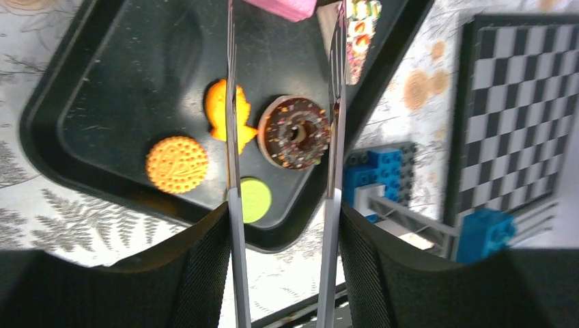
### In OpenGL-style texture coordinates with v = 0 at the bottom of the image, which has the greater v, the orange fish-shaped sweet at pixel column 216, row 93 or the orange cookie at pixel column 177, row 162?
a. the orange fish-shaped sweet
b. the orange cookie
a. the orange fish-shaped sweet

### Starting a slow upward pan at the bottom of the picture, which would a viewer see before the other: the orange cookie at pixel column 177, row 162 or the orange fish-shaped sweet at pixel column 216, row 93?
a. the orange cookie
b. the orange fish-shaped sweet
a. the orange cookie

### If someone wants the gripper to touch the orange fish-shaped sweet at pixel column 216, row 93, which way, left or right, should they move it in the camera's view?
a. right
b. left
b. left

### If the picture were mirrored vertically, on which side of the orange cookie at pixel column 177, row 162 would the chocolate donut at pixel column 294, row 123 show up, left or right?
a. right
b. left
a. right

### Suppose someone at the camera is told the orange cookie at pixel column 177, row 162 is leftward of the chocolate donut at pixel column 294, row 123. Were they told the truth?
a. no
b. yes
b. yes

